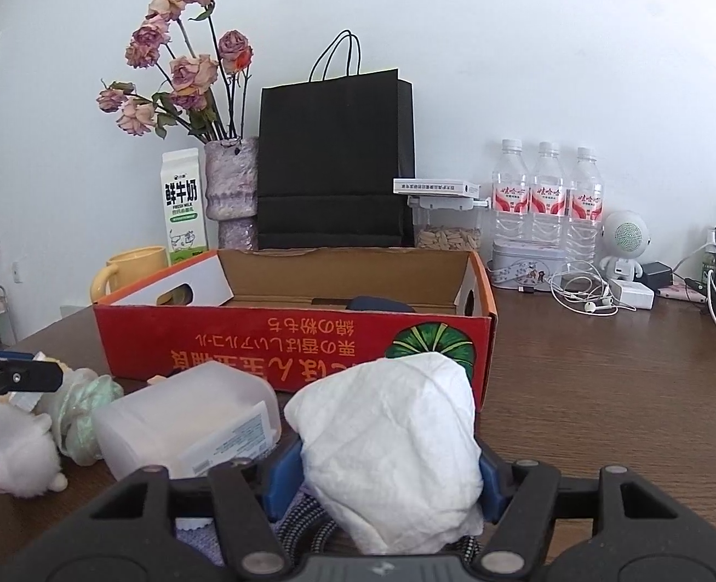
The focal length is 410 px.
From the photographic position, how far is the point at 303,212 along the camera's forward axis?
66.0 cm

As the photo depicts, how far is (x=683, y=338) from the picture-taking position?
366mm

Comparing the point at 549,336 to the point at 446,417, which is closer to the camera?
the point at 446,417

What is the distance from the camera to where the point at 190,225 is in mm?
685

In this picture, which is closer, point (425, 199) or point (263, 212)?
point (425, 199)

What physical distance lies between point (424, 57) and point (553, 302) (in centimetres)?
47.0

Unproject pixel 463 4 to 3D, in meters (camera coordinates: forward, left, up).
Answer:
(0.576, -0.172, 0.519)

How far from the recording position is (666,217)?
1.813 ft

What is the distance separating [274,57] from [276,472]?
0.820 metres

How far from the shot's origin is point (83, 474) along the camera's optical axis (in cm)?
19.6

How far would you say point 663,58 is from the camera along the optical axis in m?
0.477

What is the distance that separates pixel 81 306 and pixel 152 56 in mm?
862

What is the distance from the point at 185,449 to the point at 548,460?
0.197 metres

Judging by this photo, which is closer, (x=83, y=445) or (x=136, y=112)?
(x=83, y=445)

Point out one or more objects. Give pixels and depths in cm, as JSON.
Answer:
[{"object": "crumpled white tissue", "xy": [391, 444], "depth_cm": 10.7}]

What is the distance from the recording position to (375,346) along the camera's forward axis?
25.6cm

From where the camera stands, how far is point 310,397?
0.134 metres

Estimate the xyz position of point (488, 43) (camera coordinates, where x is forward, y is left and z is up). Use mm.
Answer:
(585, -212, 436)
